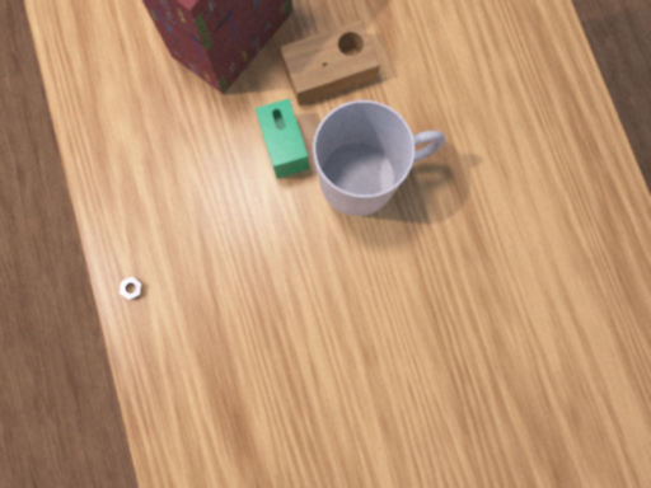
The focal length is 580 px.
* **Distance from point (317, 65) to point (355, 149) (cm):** 9.5
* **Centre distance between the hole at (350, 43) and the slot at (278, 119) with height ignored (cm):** 11.5
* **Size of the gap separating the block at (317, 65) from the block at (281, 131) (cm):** 1.2
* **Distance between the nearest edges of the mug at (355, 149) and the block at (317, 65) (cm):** 5.7
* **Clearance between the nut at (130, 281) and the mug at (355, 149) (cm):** 20.7
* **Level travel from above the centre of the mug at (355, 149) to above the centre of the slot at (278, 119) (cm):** 9.5
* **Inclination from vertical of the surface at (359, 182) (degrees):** 90
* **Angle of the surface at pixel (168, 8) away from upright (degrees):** 0
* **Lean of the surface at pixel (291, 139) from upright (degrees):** 90
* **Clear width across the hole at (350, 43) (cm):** 2.7
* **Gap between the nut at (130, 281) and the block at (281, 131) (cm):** 17.6
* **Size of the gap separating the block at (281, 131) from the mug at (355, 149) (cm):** 1.0
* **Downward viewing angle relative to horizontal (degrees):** 80
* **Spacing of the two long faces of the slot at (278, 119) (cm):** 0.9
